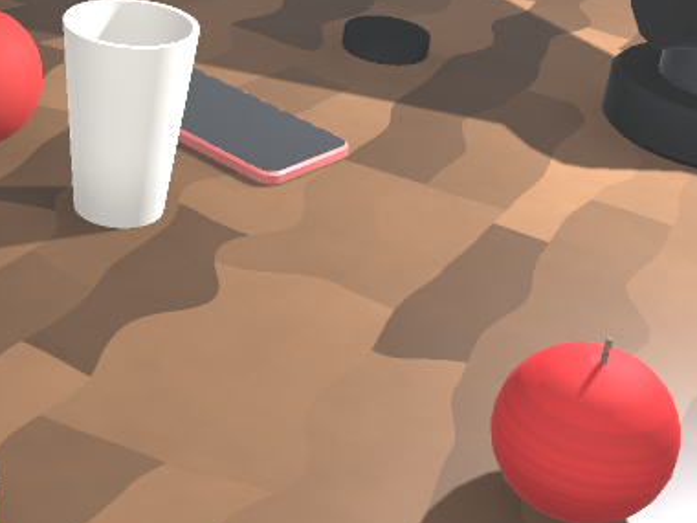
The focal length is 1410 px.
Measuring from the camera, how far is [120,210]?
0.689m

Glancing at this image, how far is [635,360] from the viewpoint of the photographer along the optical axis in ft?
1.763

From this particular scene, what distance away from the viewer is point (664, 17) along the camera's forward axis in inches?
33.24

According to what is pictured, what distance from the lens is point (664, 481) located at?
528 mm

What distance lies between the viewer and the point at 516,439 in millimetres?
523

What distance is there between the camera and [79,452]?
540 millimetres

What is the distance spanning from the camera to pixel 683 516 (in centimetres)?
56.2

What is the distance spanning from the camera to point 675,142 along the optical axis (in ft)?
2.786

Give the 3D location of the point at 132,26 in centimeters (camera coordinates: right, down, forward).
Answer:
(-10.7, -11.7, 69.6)

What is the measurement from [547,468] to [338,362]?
0.132 meters

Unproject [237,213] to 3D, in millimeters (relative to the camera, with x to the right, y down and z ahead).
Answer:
(-57, -25, 725)

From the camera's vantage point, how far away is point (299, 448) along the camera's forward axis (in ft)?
1.846

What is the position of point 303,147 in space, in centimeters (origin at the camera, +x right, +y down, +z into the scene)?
(-2.5, -6.3, 78.6)
